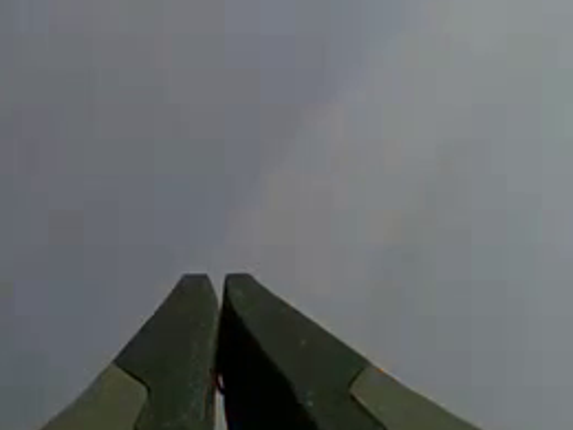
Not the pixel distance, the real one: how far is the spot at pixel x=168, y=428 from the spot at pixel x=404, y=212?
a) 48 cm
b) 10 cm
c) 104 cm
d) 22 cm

b) 10 cm

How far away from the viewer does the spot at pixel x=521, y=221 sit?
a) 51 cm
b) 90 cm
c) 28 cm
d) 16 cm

d) 16 cm

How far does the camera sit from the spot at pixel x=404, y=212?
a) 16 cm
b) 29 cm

a) 16 cm

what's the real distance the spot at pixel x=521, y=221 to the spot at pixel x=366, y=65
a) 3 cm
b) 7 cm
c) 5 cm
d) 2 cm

c) 5 cm

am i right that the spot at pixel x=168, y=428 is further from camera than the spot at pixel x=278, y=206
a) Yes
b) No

b) No

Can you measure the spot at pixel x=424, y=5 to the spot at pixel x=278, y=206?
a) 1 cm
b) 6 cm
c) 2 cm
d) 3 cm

b) 6 cm

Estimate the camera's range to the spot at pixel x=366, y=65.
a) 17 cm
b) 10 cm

a) 17 cm

